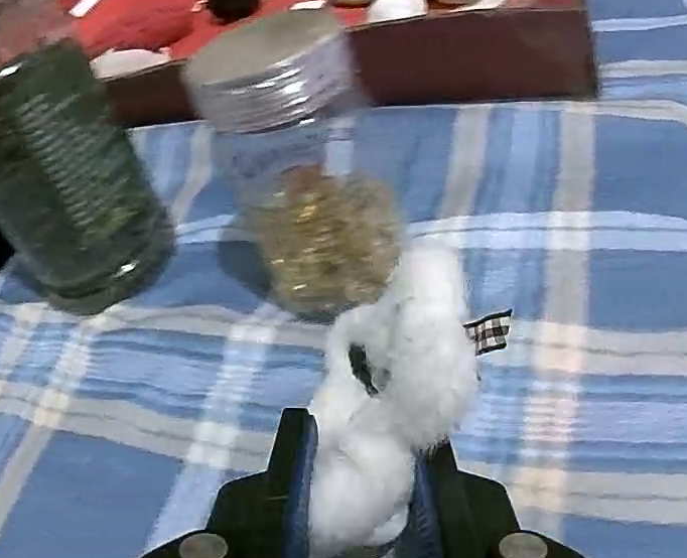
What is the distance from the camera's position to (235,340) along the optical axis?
0.597 feet

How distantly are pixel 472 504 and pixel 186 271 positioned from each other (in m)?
0.15

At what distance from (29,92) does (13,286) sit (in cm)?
11.2

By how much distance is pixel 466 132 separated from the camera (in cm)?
22.0

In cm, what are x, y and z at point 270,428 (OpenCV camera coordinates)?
(-1.9, 3.9, 15.8)

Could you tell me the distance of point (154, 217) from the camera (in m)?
0.22

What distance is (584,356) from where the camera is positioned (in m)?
0.15

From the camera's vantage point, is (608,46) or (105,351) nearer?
(105,351)

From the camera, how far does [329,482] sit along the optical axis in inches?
4.48

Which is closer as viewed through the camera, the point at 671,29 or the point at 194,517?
the point at 194,517

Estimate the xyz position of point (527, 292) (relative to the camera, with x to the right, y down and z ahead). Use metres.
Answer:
(0.050, 0.004, 0.164)

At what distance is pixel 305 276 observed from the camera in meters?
0.17

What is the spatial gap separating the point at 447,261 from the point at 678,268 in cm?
7.4

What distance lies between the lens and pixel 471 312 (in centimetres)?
16.6

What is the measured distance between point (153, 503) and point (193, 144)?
16.3 cm

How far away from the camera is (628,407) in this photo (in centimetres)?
13.3

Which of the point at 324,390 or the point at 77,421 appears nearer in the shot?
the point at 324,390
